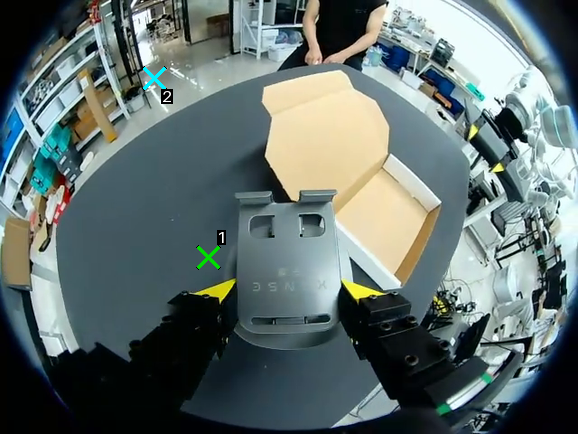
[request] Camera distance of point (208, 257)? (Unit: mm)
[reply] In camera coordinates, point (208, 257) has a depth of 239 millimeters.
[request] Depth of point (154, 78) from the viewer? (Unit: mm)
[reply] The depth of point (154, 78) is 1902 millimeters.
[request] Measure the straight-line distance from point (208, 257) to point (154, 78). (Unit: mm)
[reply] The distance from point (208, 257) to point (154, 78) is 3479 millimeters.
